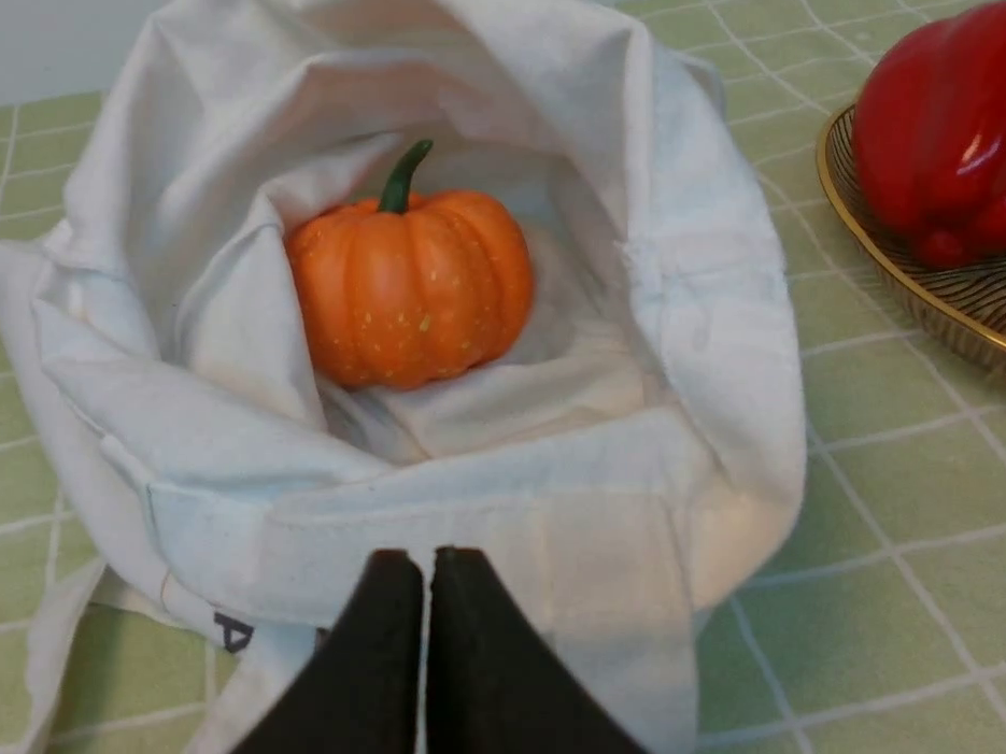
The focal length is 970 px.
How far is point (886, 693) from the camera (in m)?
0.24
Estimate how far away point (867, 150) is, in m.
0.35
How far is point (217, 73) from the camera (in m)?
0.29
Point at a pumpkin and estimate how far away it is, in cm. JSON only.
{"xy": [410, 286], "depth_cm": 28.3}
